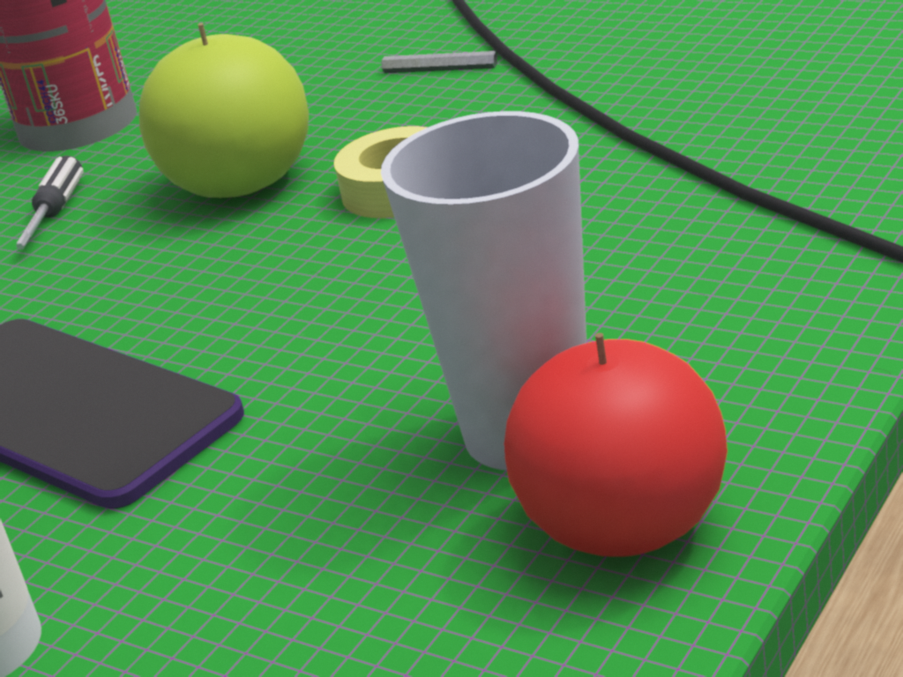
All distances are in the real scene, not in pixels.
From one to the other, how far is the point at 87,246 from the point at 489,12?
293 mm

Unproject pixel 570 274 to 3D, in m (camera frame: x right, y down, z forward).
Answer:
(0.040, -0.021, 0.561)

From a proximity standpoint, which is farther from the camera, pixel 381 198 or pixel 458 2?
pixel 458 2

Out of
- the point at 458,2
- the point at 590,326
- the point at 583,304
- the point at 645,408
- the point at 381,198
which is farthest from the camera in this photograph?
the point at 458,2

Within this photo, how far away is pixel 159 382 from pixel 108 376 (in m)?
0.024

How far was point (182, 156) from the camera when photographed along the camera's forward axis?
30.75 inches

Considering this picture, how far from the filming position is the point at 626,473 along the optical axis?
50.8 centimetres

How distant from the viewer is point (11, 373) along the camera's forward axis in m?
0.695

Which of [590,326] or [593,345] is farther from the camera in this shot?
[590,326]

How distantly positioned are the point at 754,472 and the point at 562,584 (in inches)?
3.19

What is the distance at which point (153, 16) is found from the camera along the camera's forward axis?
1.057 meters

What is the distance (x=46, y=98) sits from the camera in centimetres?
88.6

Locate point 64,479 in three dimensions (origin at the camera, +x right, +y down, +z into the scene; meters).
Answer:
(-0.143, 0.052, 0.625)

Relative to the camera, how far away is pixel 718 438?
525 millimetres

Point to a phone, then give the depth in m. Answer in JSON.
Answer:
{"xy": [100, 415], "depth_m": 0.656}

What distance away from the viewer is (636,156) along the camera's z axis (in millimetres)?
786

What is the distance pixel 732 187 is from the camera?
2.411 feet

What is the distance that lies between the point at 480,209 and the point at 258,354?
0.622 feet
